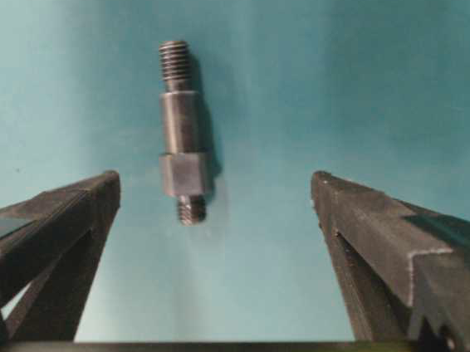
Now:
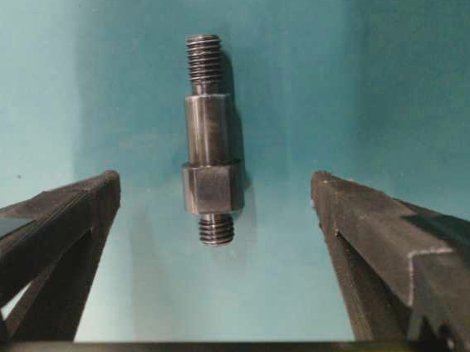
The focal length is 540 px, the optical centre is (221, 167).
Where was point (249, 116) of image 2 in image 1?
[217, 110]
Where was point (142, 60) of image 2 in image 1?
[123, 64]
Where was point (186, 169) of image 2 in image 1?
[163, 157]
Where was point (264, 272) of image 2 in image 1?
[236, 249]
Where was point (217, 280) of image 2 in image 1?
[195, 256]
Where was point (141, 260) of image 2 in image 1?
[127, 240]
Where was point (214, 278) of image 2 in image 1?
[192, 255]
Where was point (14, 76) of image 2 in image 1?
[13, 81]
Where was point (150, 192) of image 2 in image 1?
[133, 179]
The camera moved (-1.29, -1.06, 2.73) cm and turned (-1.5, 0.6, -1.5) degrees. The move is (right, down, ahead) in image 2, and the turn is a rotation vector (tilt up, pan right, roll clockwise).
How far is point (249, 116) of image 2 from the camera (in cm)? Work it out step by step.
Same point in image 1: (217, 110)
Lens distortion: small
With the camera's turn undone = (217, 110) rotated by (1.5, -0.6, 1.5) degrees = (213, 95)
Shift in x = 213 - 249 = -36 px
Pixels from centre = 213 - 221 = -8 px
Depth = (focal length * move right - pixels from centre * move ahead) / shift = (540 * (-1.29) - (-8) * 2.73) / (-36) = (-696.6 - (-21.84)) / (-36) = -674.76 / (-36) = 18.7 cm
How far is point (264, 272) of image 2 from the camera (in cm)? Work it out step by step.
Same point in image 1: (236, 249)
Lens distortion: small
With the camera's turn undone = (236, 249) rotated by (1.5, -0.6, 1.5) degrees = (228, 235)
Shift in y = 235 - 272 = -37 px
Pixels from centre = 235 - 167 = 68 px
Depth = (focal length * move down - pixels from centre * move ahead) / shift = (540 * (-1.06) - 68 * 2.73) / (-37) = (-572.4 - 185.64) / (-37) = -758.04 / (-37) = 20.5 cm
